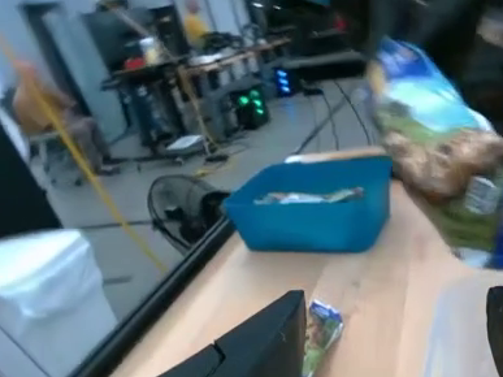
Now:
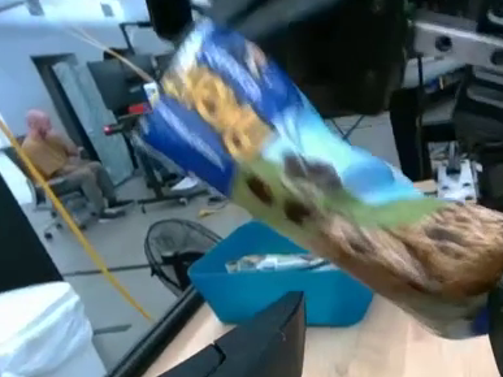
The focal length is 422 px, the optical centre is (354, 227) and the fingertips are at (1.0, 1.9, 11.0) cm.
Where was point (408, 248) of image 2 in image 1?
[426, 155]
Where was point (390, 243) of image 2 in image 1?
[416, 151]
